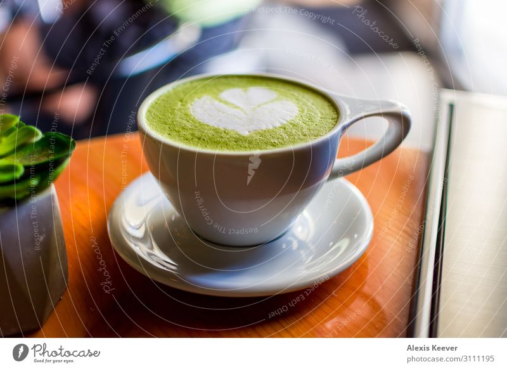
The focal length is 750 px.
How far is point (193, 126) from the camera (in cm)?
39.7
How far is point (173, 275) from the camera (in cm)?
36.6
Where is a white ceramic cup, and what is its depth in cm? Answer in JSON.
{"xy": [261, 175], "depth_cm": 37.0}
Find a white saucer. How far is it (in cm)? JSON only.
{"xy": [241, 266], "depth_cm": 38.5}
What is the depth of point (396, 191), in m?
0.469
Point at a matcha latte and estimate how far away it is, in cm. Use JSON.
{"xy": [240, 113], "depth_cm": 40.8}
